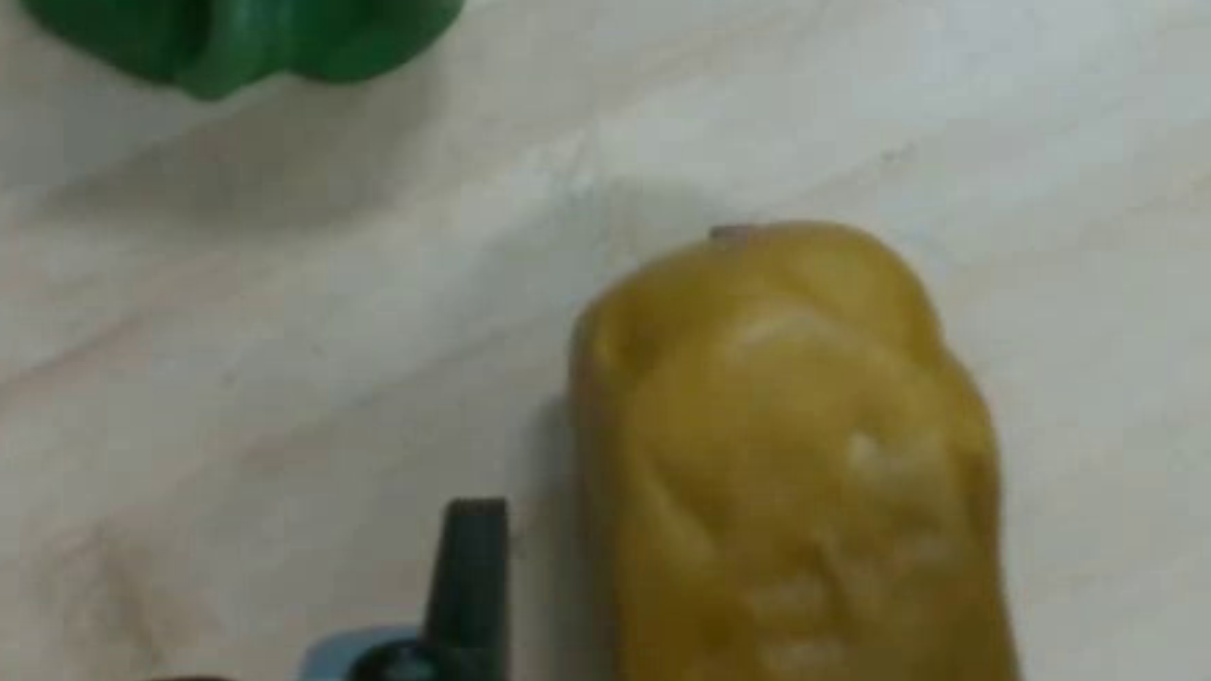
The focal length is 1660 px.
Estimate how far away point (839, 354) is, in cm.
21.6
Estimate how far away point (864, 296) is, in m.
0.221
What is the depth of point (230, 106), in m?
0.262
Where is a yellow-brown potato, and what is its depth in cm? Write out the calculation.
Location: (787, 445)
Edges: (607, 553), (996, 503)
Size in pixels = √((996 − 607)² + (553 − 503)²) = 392 px
Real size ≈ 5.0 cm
Distance = focal length × real size / size in pixels = 1660 × 5.0 / 392 = 21.2 cm
